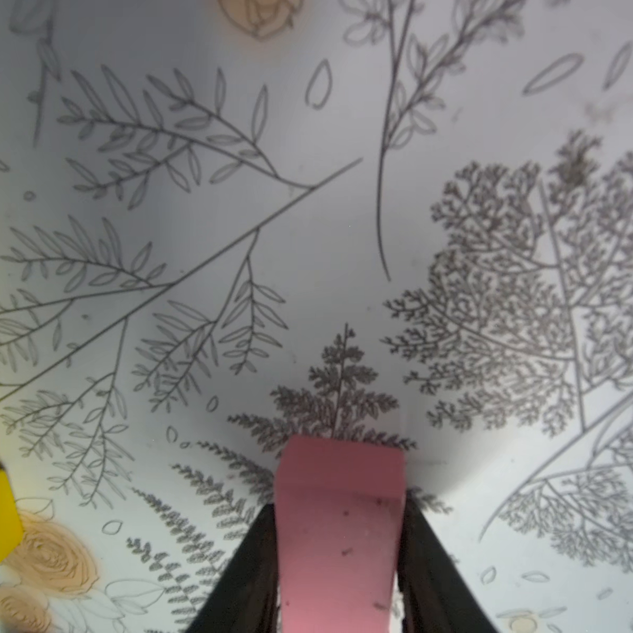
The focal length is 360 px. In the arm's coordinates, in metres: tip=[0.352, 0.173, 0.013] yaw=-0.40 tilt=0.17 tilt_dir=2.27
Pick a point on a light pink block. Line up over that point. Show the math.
Light pink block: pixel (339, 482)
Going straight down, the gripper lands at: (338, 522)
Gap right in the picture ≈ 0.001 m
Gap up in the picture ≈ 0.016 m
Picture right, in the arm's axes = (cos(yaw), sin(yaw)) = (cos(-0.40), sin(-0.40)) = (0.921, -0.389)
Picture up, in the arm's axes = (-sin(yaw), cos(yaw)) = (0.389, 0.921)
Move = gap right × picture right + gap up × picture up = 0.001 × (0.921, -0.389) + 0.016 × (0.389, 0.921) = (0.007, 0.014) m
Target = tip + move = (0.352, 0.173) + (0.007, 0.014) = (0.359, 0.187) m
Length of the move = √(0.007² + 0.014²) = 0.016 m
Lined up already (within 0.02 m)? 0.016 < 0.02, so yes
